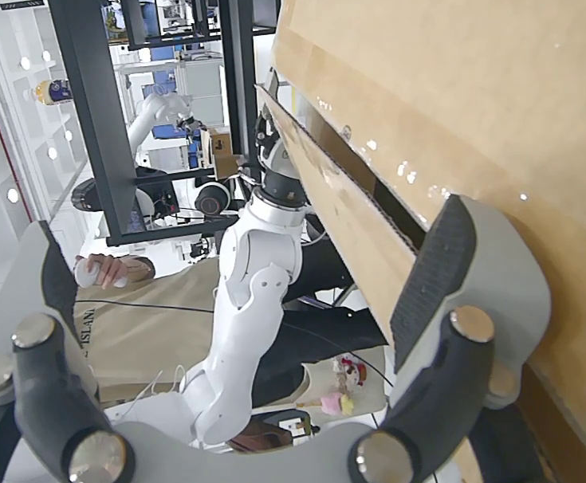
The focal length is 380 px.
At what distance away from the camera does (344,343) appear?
918 mm

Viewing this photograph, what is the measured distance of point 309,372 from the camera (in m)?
1.132

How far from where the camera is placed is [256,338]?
534 mm

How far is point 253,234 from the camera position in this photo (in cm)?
48.9

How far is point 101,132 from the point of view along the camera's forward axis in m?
0.717

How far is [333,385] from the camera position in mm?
1144

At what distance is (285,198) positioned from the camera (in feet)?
1.558

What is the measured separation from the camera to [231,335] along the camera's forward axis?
532mm

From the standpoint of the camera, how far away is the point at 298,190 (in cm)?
47.9
